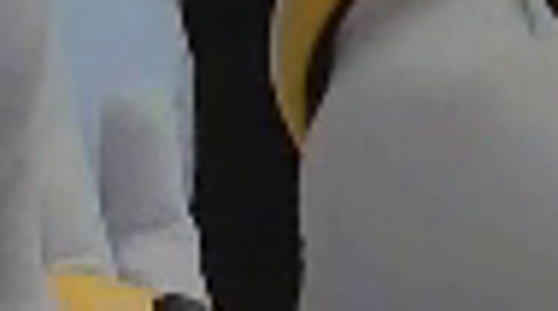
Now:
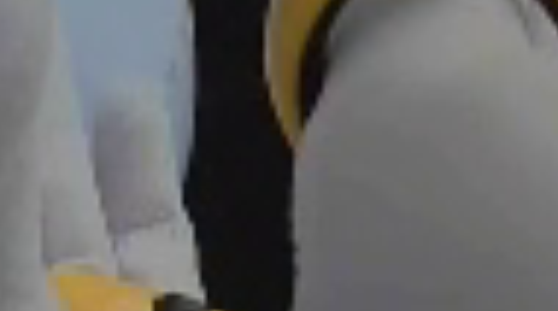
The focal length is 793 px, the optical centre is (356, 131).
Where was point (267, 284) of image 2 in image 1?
[265, 278]
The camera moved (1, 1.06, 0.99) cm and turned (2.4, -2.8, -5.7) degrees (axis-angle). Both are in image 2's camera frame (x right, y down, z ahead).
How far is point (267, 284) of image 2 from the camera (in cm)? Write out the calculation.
In image 1: (265, 278)
Lens distortion: too large to triangulate
Depth by eye ≈ 88.3 cm
